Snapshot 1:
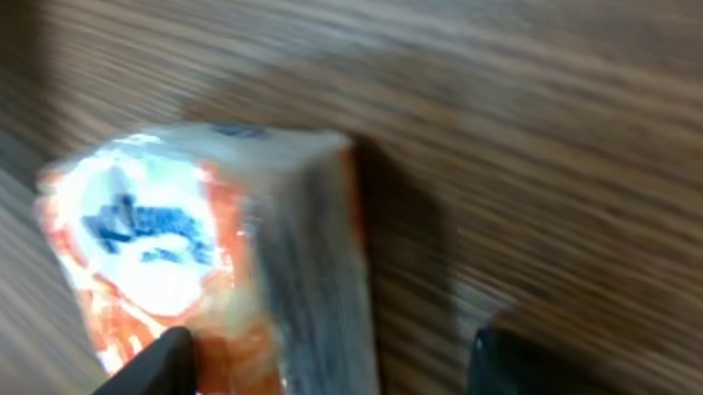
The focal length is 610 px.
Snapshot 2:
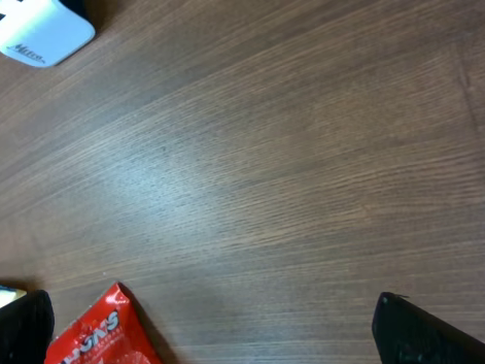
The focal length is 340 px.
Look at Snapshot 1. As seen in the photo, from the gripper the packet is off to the left.
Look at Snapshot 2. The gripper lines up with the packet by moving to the left.
